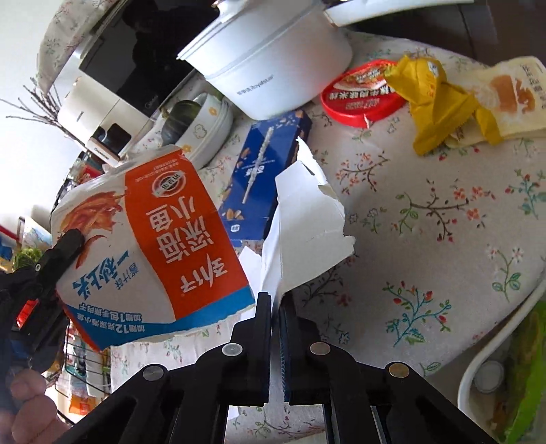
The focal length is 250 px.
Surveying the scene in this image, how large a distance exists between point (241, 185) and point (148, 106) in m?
0.389

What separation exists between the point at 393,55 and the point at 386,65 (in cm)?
5.5

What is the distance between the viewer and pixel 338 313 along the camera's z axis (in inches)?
7.17

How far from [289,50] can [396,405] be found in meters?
0.333

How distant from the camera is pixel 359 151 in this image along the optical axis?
0.238m

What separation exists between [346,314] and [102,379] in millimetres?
620

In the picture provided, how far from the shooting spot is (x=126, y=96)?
44.7cm

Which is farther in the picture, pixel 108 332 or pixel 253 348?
pixel 108 332

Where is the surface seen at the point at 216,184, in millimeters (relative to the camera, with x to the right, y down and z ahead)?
(-94, -74, 401)

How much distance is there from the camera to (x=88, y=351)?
18.53 inches

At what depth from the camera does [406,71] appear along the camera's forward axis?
190 millimetres

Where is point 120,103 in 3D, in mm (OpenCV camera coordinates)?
(-418, -344, 536)

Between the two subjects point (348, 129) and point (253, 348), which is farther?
point (348, 129)

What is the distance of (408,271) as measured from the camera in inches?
6.30

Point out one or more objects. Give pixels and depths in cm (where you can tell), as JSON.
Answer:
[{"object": "flowery tablecloth", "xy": [444, 239], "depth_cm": 15.1}, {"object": "crumpled yellow wrapper", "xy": [440, 102], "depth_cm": 15.2}, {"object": "torn white cardboard sheet", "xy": [304, 219]}, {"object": "round red lid", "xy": [362, 99], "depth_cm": 25.1}]

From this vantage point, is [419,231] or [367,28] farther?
[367,28]

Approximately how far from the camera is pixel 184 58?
0.923 ft

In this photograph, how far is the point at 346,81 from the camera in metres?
0.288
